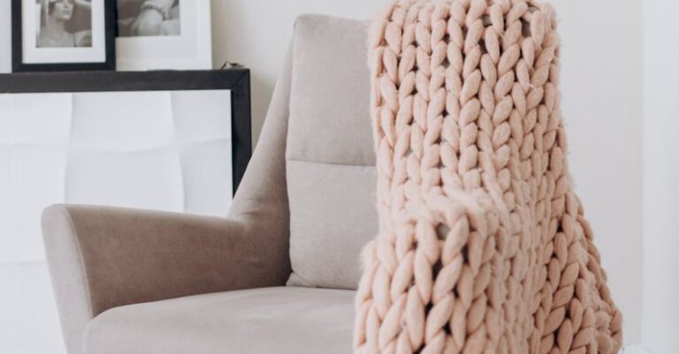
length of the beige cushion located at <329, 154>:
0.60 metres
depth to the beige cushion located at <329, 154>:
3.04 metres
